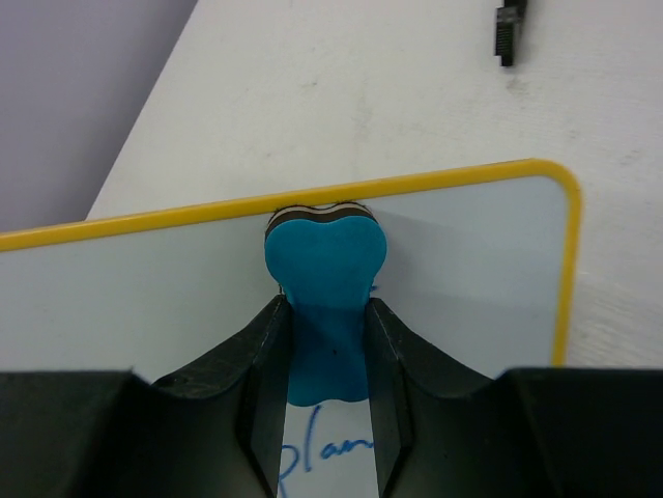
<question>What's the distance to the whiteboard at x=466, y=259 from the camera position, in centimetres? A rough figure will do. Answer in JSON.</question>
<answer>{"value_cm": 16}</answer>
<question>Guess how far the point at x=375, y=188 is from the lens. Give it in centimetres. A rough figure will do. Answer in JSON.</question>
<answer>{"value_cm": 14}</answer>
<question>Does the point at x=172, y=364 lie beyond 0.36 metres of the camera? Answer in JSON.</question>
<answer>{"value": false}</answer>
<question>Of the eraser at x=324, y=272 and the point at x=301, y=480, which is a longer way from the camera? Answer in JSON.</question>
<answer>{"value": "point at x=301, y=480"}</answer>
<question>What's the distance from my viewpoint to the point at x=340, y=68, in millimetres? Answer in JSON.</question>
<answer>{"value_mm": 396}</answer>
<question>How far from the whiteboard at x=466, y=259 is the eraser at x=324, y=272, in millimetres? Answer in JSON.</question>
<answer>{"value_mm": 59}</answer>
